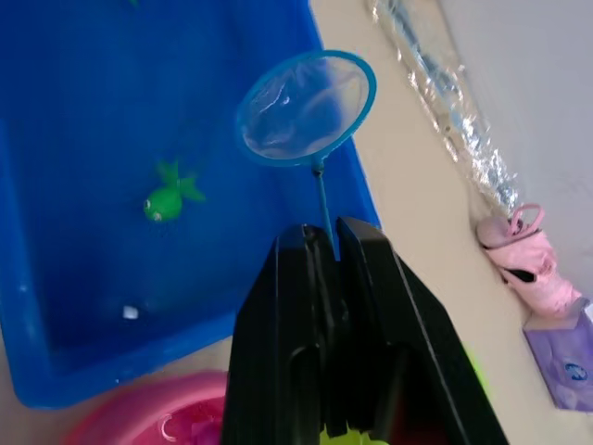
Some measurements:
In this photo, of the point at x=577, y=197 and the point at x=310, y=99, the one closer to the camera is the point at x=310, y=99.
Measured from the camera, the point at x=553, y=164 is 0.589 metres away.
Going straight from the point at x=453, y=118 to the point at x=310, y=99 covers 0.427 metres.
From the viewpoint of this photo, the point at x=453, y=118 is 0.546 metres away.
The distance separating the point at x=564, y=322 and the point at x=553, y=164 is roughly 0.251 metres.
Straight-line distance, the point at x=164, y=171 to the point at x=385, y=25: 0.401 metres.
